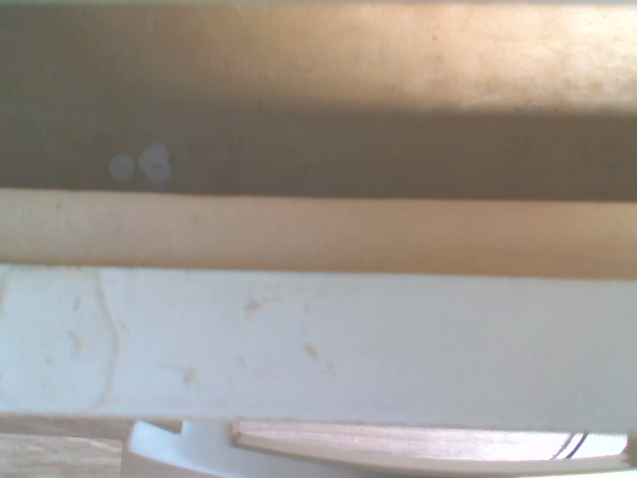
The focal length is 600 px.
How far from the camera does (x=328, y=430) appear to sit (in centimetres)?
89.3

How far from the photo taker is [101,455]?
35.56 inches

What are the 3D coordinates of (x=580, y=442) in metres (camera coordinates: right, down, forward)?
(0.375, 0.301, 0.877)

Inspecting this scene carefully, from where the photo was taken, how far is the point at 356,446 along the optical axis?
0.89 metres

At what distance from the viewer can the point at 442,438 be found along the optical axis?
2.910ft

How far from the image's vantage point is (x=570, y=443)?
882 mm

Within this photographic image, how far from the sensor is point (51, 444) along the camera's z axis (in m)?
0.91

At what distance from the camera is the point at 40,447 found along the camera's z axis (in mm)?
908

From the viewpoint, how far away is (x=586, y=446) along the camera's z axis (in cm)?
87.1

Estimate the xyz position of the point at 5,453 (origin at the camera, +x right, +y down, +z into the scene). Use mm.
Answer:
(-471, 330, 910)

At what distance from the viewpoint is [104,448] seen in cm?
90.4

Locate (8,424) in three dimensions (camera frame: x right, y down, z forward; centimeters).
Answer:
(-46.7, 28.7, 91.2)
